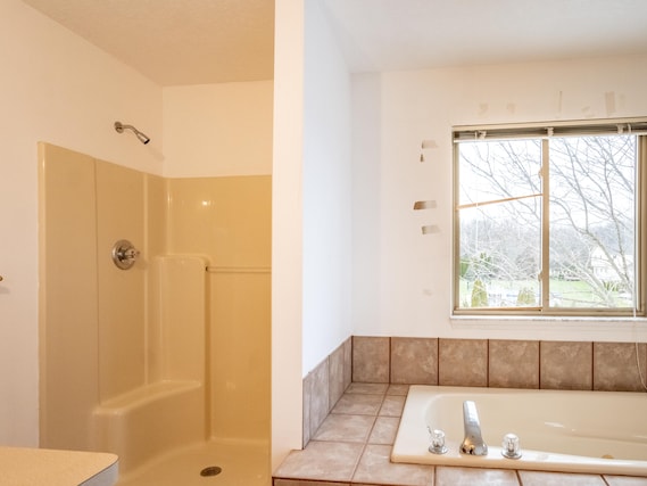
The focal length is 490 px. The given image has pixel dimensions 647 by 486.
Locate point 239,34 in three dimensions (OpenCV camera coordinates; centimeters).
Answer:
(-38, -94, 222)

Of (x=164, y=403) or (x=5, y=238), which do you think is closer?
(x=5, y=238)

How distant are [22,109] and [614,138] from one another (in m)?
2.79

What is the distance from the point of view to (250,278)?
2.80 m

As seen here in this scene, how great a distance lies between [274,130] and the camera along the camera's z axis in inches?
70.4

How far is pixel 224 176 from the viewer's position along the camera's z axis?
2.85m

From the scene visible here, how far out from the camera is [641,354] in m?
2.50

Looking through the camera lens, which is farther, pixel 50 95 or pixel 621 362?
pixel 621 362

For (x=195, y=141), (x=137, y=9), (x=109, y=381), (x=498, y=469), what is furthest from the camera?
(x=195, y=141)

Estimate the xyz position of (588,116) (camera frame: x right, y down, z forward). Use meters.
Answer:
(1.35, -0.64, 2.56)

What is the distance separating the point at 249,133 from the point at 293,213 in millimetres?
1223

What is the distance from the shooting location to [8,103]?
1856 mm

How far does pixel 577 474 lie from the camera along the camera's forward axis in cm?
165

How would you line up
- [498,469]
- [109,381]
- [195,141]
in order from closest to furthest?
1. [498,469]
2. [109,381]
3. [195,141]

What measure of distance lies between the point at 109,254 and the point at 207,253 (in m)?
0.57

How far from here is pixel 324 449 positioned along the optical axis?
1.83 m

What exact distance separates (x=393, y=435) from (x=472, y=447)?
337mm

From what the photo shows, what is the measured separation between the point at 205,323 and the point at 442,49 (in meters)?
1.92

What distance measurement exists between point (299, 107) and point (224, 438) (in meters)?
1.97

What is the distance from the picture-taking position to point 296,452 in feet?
5.88

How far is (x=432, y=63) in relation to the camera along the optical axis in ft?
8.58

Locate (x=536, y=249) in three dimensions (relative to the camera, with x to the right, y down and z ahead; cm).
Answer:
(114, 4, 269)
